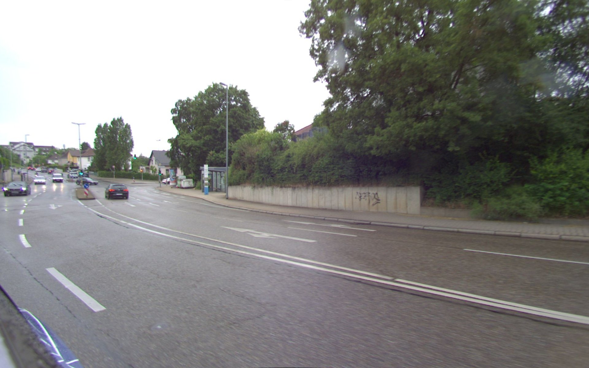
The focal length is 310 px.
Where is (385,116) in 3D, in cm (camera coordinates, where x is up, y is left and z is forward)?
(283, -418, 1340)

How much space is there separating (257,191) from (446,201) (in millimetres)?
14118

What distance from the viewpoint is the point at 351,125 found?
16011mm

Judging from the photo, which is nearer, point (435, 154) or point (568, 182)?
point (568, 182)

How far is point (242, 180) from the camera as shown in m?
26.2

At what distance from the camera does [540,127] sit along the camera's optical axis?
10.1 metres

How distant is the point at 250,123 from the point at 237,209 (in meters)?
32.6

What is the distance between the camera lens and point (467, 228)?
10109mm

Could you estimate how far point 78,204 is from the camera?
2470 centimetres

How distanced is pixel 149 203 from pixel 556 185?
26238 mm

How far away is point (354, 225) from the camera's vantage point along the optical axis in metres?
12.1

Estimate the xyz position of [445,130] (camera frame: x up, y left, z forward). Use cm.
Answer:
(179, -544, 1071)

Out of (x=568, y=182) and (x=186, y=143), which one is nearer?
(x=568, y=182)

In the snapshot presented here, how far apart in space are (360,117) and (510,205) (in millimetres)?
6757

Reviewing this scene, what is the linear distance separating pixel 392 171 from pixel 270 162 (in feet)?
31.5

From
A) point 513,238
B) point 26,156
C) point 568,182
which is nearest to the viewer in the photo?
point 513,238

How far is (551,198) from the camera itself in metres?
9.90

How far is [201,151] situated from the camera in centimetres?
4891

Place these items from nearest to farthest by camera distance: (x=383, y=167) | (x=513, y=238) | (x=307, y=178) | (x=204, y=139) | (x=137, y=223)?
(x=513, y=238) → (x=137, y=223) → (x=383, y=167) → (x=307, y=178) → (x=204, y=139)

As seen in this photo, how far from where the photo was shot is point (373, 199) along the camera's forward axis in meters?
15.0

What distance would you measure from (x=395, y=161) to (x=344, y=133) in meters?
2.71

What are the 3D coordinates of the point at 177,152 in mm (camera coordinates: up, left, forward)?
(5875, 22214, 60388)

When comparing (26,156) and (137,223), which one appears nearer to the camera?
(137,223)
